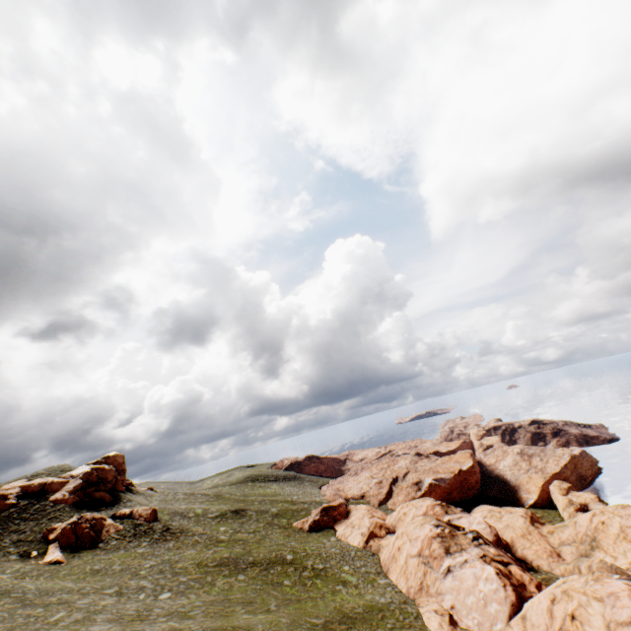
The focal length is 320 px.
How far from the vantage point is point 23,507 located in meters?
42.8

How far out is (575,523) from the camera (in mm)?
44406

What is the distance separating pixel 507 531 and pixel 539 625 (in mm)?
27879

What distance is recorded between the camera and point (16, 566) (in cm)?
3303

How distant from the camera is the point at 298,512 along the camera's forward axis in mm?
60375

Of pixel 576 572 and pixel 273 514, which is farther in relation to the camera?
pixel 273 514

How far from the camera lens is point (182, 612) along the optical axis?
24844 millimetres

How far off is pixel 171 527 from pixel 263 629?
3004 centimetres

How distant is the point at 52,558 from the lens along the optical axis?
3469 centimetres

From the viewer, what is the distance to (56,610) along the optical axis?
22469 millimetres

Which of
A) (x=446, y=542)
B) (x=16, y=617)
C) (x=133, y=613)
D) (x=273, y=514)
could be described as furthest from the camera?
(x=273, y=514)

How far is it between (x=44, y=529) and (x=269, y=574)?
2973 cm

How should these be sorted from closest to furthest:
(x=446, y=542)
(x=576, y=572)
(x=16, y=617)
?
(x=16, y=617)
(x=446, y=542)
(x=576, y=572)

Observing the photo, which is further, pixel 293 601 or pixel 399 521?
pixel 399 521

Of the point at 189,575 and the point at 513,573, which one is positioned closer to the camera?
the point at 513,573

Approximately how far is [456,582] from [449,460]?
54344 mm

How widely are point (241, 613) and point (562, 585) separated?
83.1 feet

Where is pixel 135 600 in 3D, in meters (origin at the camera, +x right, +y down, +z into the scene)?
(-15.33, 24.31, 26.88)

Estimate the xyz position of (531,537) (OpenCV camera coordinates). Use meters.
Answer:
(30.07, 30.90, 43.84)

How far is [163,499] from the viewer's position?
61.2 m

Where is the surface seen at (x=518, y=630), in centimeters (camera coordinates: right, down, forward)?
(1520, 2363, 2367)

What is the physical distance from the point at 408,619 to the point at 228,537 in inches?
1102

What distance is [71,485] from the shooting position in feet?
154
